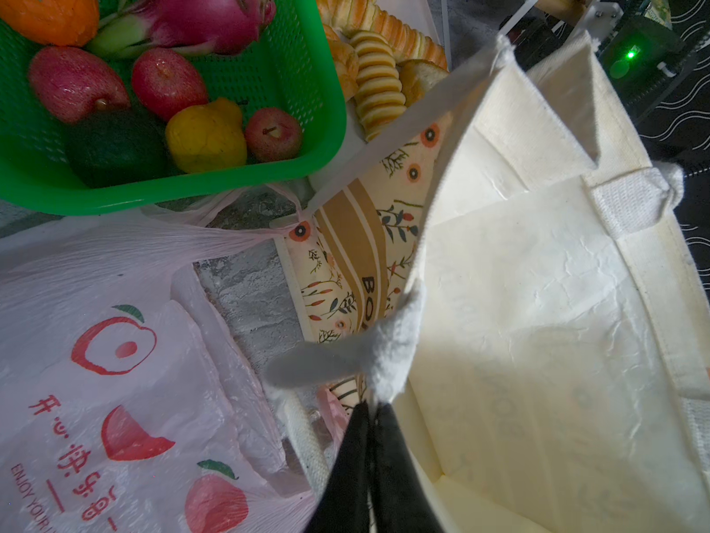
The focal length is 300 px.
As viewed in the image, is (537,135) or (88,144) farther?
(88,144)

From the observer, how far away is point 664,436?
0.200 metres

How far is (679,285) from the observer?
177 millimetres

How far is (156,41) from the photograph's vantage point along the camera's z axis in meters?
0.284

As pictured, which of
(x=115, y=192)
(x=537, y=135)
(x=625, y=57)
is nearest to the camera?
(x=537, y=135)

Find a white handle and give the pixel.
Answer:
(392, 336)

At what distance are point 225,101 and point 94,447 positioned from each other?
1.014 feet

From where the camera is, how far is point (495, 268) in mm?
244

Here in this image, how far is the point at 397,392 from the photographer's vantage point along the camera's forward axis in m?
0.090

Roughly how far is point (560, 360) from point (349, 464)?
24.9cm

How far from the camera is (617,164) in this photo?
0.519ft

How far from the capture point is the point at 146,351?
29.3cm

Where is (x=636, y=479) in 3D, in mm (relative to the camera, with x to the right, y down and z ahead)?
(212, 150, 218)

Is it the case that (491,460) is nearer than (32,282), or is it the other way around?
(32,282)

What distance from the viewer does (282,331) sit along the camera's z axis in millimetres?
337

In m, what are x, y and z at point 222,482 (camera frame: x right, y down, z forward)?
(-0.124, 0.191, 0.304)

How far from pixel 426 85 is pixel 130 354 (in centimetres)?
42.8

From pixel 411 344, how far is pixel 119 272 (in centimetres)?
30.8
